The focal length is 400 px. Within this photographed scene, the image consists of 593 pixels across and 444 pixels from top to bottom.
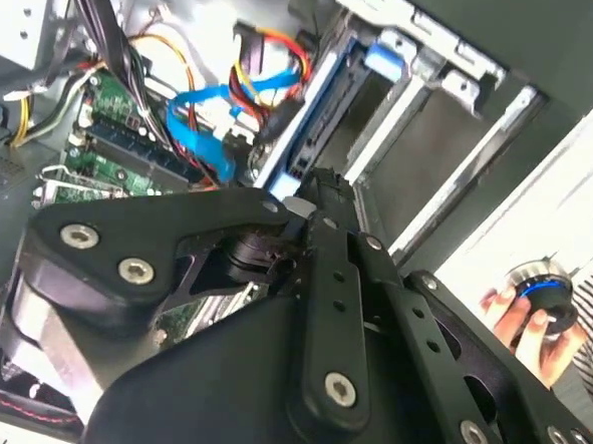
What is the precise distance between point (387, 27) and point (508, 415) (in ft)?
0.483

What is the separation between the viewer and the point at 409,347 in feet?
0.270

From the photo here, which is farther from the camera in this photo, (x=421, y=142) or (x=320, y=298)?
(x=421, y=142)

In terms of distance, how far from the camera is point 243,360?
0.069 metres

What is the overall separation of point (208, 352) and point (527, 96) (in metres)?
0.170

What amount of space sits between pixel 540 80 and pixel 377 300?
124 mm

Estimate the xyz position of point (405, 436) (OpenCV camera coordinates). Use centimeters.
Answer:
(1.9, 3.7, 6.9)

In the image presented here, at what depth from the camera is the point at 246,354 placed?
0.230ft

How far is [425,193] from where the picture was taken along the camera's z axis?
9.69 inches

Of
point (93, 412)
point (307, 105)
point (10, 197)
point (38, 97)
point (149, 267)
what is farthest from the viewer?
point (38, 97)

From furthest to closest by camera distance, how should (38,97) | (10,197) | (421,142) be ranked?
1. (38,97)
2. (10,197)
3. (421,142)

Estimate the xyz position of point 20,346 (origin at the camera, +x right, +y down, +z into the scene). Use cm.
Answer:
(-5.0, 2.2, 7.2)

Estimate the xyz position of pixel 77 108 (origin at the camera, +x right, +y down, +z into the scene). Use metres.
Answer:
(-0.188, -0.098, 0.340)

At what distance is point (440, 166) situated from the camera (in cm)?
24.0

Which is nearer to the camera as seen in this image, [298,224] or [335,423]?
[335,423]

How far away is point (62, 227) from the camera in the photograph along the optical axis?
70mm

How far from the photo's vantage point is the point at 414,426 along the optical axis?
72 mm

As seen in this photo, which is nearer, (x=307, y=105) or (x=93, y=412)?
(x=93, y=412)

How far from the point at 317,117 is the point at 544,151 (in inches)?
4.10

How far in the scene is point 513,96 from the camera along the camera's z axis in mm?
167

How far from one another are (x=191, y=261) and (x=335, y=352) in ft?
0.148

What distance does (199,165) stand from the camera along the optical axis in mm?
289

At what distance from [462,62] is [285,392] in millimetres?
151
